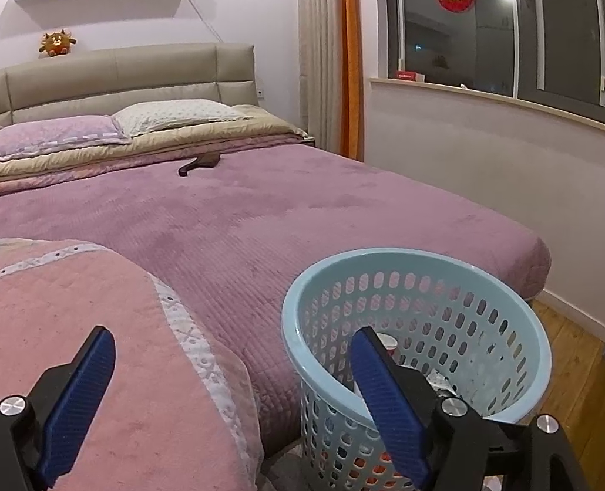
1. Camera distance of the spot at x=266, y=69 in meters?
2.47 m
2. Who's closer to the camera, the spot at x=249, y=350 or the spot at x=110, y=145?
the spot at x=249, y=350
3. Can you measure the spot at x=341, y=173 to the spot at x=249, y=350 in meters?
1.02 m
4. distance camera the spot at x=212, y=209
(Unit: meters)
1.00 m
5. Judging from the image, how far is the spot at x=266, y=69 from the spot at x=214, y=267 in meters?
2.23 m
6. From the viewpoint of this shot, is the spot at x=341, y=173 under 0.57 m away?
no
